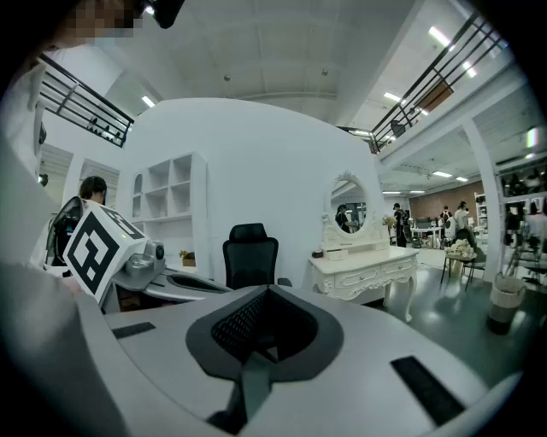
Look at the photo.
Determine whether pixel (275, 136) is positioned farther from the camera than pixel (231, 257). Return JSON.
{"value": true}
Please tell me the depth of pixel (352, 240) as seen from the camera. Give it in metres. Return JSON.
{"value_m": 1.168}
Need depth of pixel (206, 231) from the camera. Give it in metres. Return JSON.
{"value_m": 1.205}
